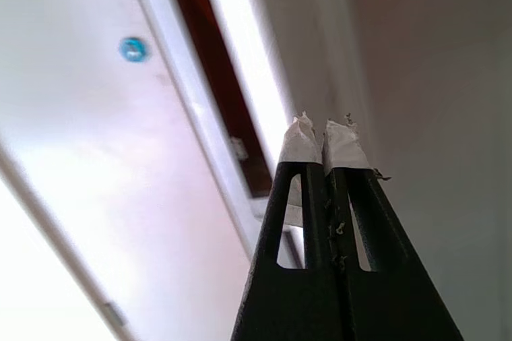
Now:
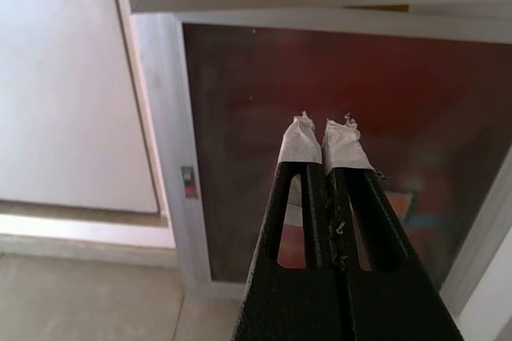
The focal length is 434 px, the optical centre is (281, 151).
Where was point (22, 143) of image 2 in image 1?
[168, 313]
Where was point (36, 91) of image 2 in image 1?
[173, 273]
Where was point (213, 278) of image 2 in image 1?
out of view
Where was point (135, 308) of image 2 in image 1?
out of view
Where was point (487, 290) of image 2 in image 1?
out of view
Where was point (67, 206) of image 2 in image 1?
out of view
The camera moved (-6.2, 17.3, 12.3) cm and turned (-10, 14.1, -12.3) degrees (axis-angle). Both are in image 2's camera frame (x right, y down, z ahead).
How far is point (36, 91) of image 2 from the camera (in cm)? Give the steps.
Match in image 1: (173, 273)
Lens distortion: small
With the camera's turn undone = (173, 273) rotated by (10, -14.1, 12.3) degrees = (37, 164)
Disparity in y = 164 - 91 = 73 px
Pixels from centre = 164 - 151 = 13 px
Depth = (focal length * move down - pixels from centre * move ahead) / disparity = (434 * 17.3 - 13 * 12.3) / 73 = (7508.2 - 159.9) / 73 = 7348.3 / 73 = 100.7 cm
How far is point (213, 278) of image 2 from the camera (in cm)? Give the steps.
Match in image 1: out of view, so can't triangulate
Depth by eye: about 106.0 cm
